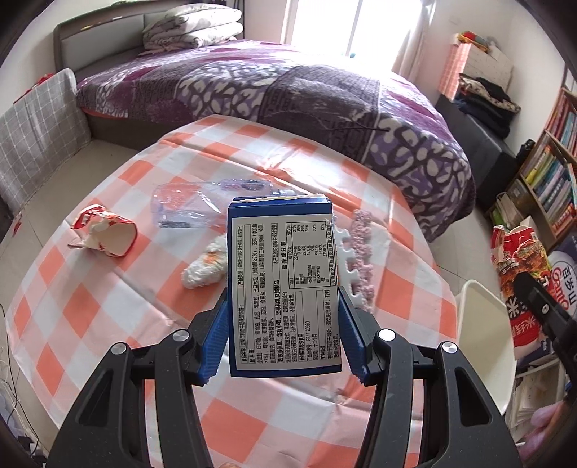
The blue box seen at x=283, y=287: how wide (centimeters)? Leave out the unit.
5.5
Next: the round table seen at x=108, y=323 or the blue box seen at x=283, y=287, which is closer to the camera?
blue box
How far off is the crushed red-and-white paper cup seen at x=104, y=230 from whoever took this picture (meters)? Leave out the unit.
0.202
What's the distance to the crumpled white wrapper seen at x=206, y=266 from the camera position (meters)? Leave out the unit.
0.219
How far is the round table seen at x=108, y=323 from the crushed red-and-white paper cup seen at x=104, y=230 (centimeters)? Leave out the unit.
11.1
